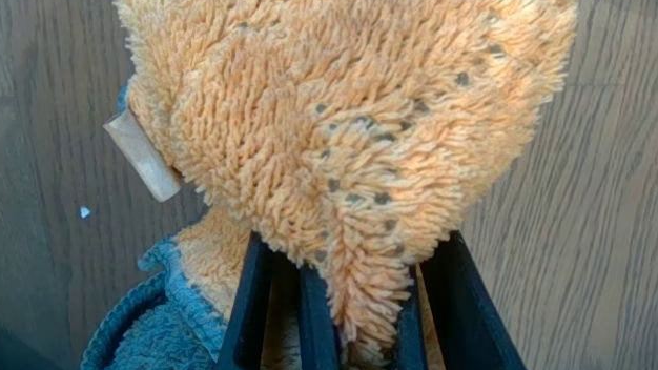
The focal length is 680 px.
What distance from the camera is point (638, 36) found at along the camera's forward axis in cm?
40.8

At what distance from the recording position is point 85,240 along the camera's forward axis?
1.504 ft

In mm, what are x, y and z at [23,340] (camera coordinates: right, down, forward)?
(-230, 116, 493)

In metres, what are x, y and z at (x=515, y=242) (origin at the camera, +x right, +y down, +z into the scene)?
(0.125, 0.039, 0.463)

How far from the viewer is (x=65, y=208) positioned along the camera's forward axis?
448 mm

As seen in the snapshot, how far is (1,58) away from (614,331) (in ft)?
1.494

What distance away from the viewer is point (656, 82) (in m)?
0.420

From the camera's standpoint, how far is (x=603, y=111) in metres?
0.427

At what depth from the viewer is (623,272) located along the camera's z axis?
0.476m

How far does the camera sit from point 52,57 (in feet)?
1.328

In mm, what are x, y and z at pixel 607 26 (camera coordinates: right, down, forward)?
(162, -92, 405)

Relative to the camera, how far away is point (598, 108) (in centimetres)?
42.6

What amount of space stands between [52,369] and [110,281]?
0.099 m

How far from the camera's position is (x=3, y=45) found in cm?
40.1
